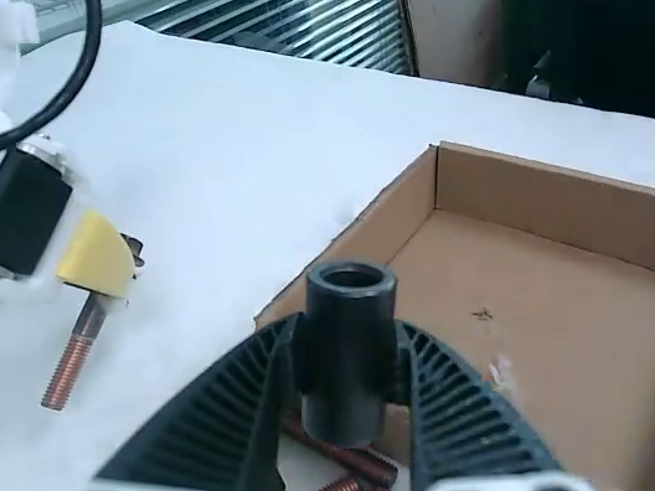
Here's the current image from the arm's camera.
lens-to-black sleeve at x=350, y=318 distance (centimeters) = 11.2
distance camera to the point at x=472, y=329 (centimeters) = 23.9
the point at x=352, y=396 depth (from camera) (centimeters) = 11.9
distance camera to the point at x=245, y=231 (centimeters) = 30.9
